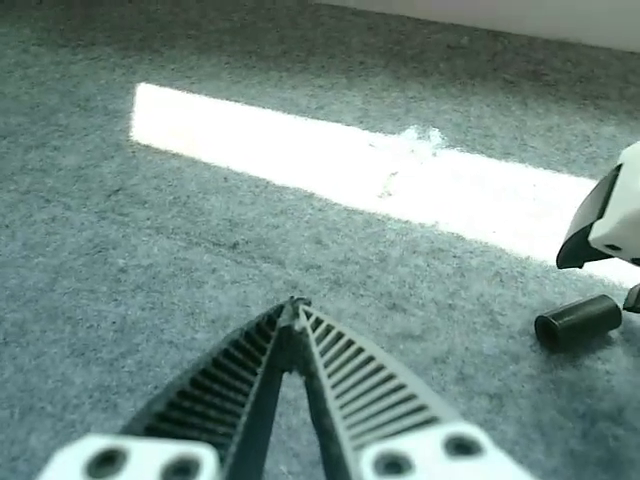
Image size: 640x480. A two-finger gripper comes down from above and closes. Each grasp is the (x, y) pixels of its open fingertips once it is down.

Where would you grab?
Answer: [[549, 292], [601, 364]]

